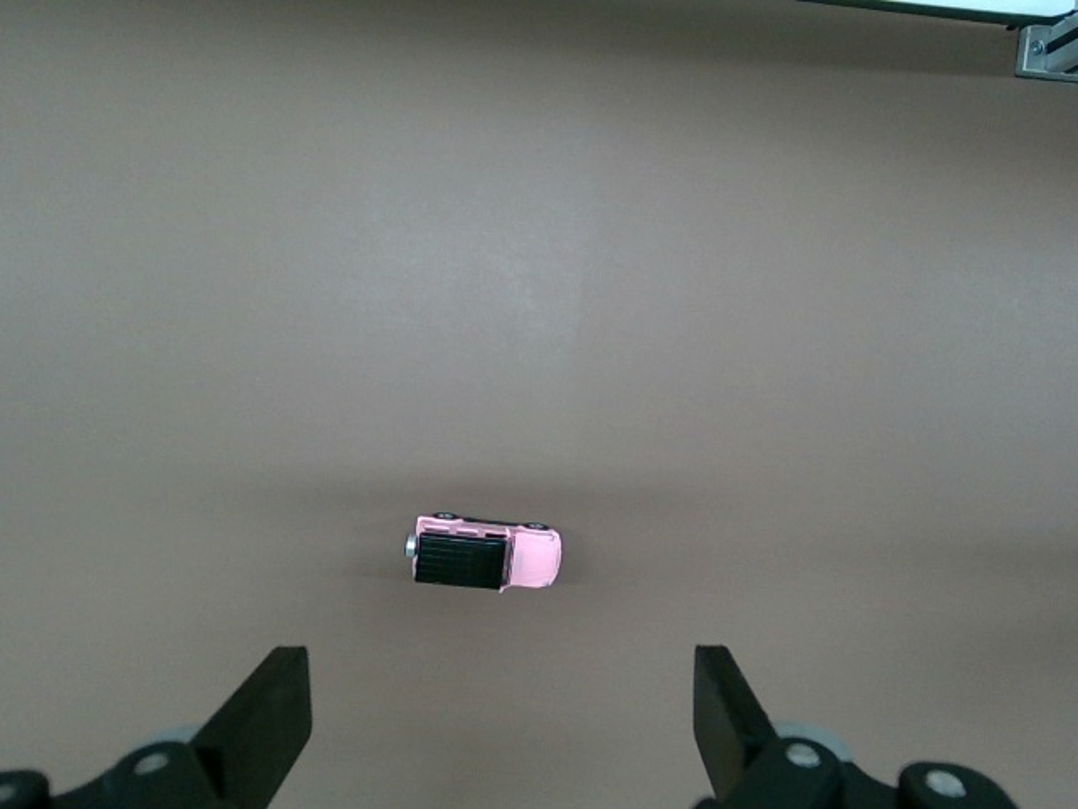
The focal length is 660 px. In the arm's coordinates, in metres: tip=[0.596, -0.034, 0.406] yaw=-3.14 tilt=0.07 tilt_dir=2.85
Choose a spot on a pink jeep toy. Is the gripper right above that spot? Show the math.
Pink jeep toy: at (462, 551)
Where the gripper would land: (499, 431)
Offset right in the image ≈ -0.033 m
Offset up in the image ≈ -0.091 m
Image right, in the arm's axes = (cos(yaw), sin(yaw)) = (cos(-3.14), sin(-3.14)) = (-1.000, -0.002)
Image up, in the arm's axes = (-sin(yaw), cos(yaw)) = (0.002, -1.000)
Move = offset right × image right + offset up × image up = -0.033 × (-1.000, -0.002) + (-0.091) × (0.002, -1.000) = (0.033, 0.091) m
Target = tip + move = (0.596, -0.034) + (0.033, 0.091) = (0.629, 0.057) m
Distance to move = √(0.033² + 0.091²) = 0.097 m
Lined up (within 0.02 m)? 0.097 ≥ 0.02, so no
